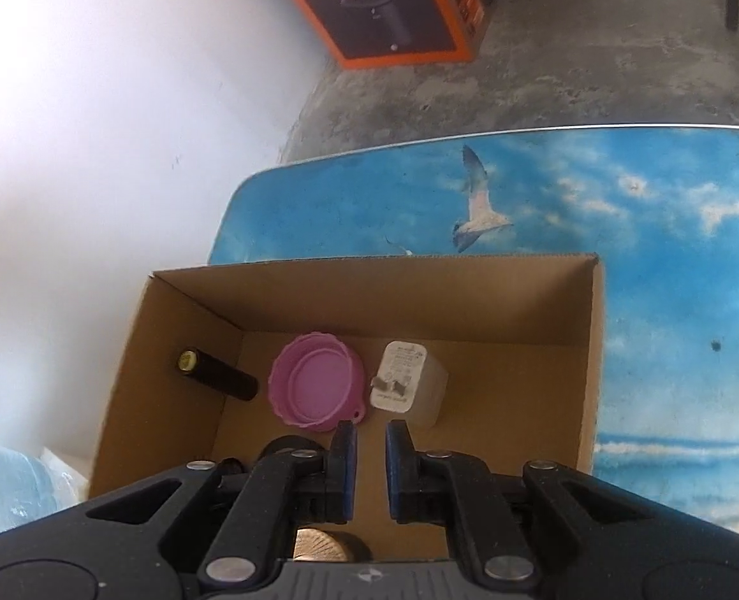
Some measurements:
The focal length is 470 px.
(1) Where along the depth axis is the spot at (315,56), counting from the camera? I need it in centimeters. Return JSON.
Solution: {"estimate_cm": 128.6}
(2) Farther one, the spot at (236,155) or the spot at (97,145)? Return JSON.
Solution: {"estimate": "spot at (236,155)"}
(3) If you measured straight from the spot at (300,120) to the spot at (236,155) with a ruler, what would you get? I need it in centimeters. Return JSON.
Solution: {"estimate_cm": 27.1}
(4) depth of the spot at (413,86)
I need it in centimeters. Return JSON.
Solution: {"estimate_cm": 114.1}
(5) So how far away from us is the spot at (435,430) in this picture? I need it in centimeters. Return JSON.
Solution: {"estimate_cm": 29.9}
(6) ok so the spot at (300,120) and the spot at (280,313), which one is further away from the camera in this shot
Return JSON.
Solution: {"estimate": "spot at (300,120)"}
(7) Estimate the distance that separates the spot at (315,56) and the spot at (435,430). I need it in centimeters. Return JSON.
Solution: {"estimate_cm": 129.4}
